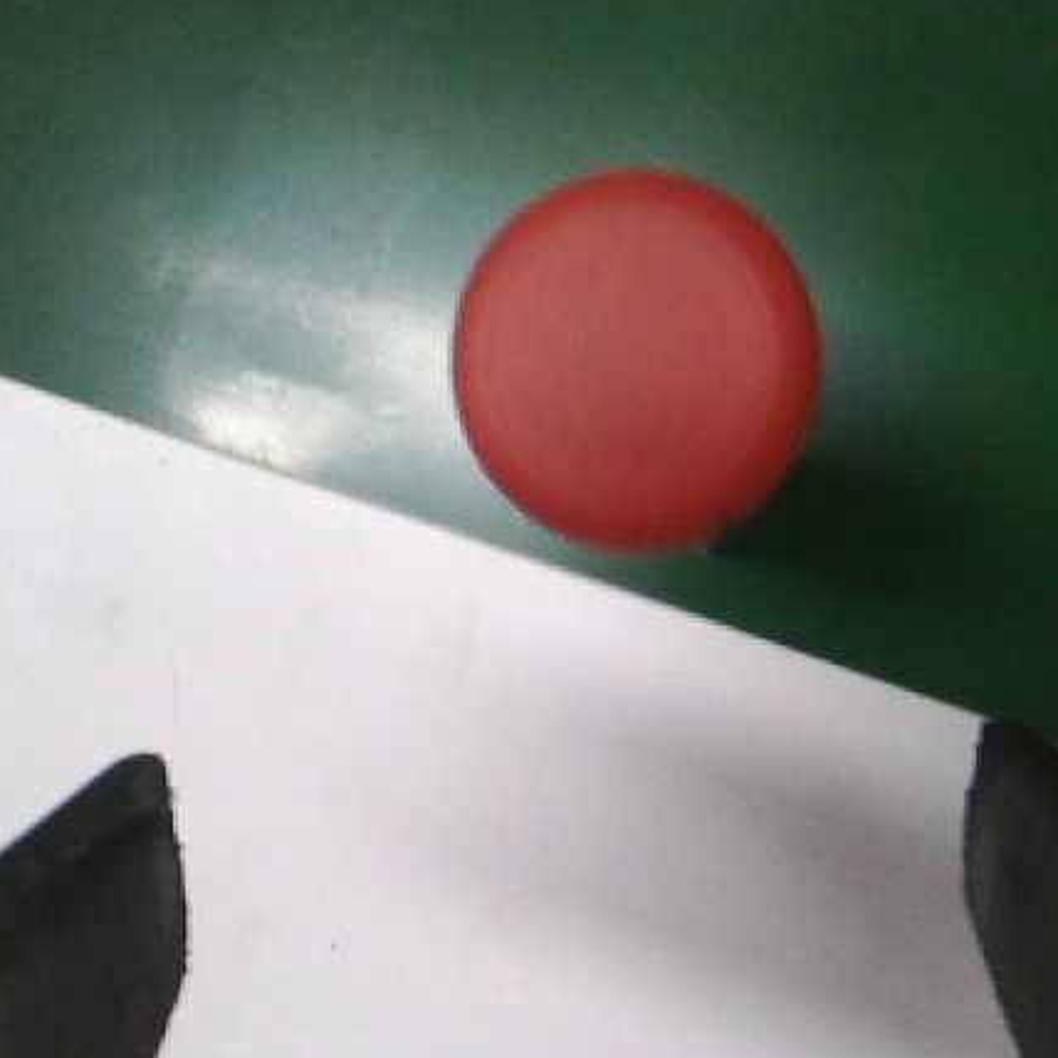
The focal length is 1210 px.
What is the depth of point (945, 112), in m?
0.191
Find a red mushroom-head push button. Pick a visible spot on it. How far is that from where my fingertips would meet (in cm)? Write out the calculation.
Where the fingertips would meet: pixel (592, 834), depth ≈ 11.7 cm
Red mushroom-head push button: pixel (641, 357), depth ≈ 8.7 cm
Ahead = object depth − fingertip depth = 8.7 − 11.7 = -3.0 cm
Right of the fingertips ≈ 0.3 cm
Down from the fingertips ≈ -4.2 cm
Distance = √(ahead² + right² + down²) = √((-3.0)² + 0.3² + (-4.2)²) = 5.2 cm
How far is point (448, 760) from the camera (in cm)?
26.9
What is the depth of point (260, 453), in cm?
20.6
